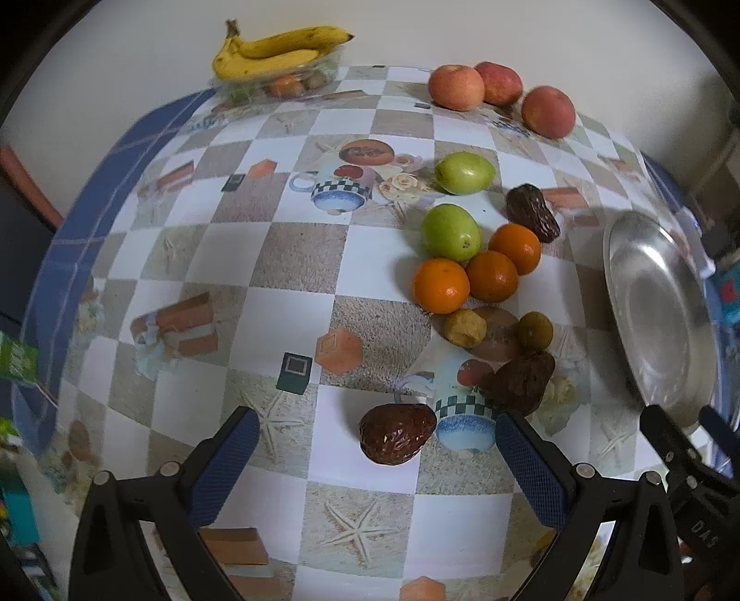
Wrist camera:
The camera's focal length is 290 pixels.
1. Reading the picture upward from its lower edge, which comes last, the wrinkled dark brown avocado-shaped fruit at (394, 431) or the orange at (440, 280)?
The orange
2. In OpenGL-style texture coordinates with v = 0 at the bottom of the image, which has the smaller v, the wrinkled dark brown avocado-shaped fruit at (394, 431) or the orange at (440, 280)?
The wrinkled dark brown avocado-shaped fruit
